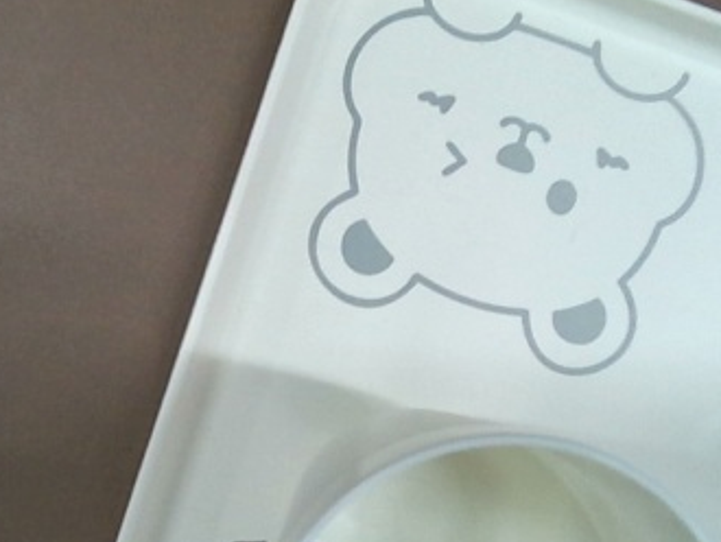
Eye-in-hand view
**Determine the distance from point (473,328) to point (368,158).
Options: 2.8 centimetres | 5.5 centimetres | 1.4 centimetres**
5.5 centimetres

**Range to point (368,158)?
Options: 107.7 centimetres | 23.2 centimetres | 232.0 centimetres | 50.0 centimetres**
23.2 centimetres

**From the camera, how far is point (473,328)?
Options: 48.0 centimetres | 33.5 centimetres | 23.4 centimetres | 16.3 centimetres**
23.4 centimetres

